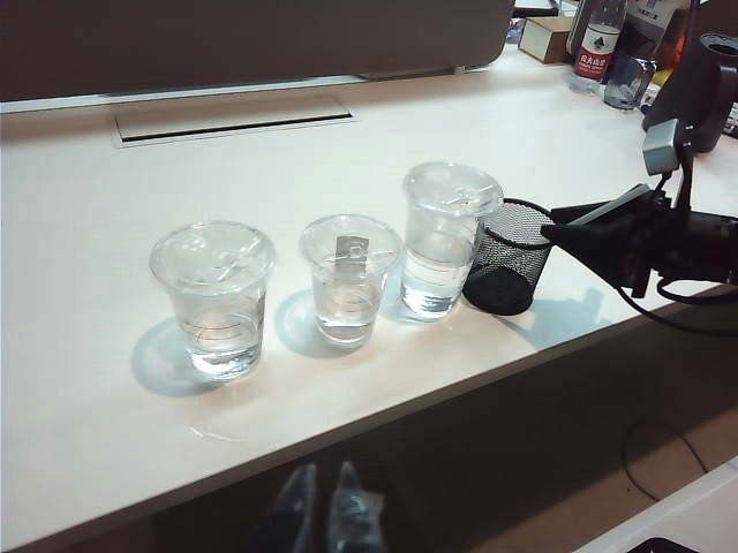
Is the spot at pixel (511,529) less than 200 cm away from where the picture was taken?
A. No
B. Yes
B.
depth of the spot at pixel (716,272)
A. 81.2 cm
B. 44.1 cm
B.
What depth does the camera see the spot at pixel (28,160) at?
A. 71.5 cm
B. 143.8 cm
A.
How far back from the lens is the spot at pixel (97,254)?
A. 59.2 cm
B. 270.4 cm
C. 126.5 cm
A.
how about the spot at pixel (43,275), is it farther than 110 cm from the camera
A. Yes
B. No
B.
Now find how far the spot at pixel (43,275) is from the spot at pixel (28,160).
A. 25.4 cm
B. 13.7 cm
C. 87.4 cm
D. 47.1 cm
A.
